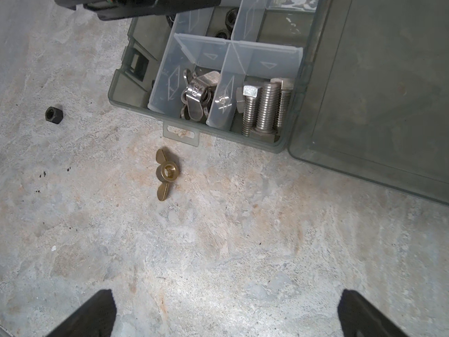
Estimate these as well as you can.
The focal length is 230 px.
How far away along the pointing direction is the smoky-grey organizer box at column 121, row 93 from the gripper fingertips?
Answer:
approximately 21.4 centimeters
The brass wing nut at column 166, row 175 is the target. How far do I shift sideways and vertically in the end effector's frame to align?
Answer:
6.6 centimeters left, then 4.0 centimeters down
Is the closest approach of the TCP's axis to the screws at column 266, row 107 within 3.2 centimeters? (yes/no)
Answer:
no
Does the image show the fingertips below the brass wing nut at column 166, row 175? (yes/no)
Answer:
yes
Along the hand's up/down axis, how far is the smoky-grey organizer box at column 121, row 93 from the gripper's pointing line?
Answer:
4.1 centimeters up
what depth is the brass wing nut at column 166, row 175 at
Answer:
approximately 27.0 centimeters
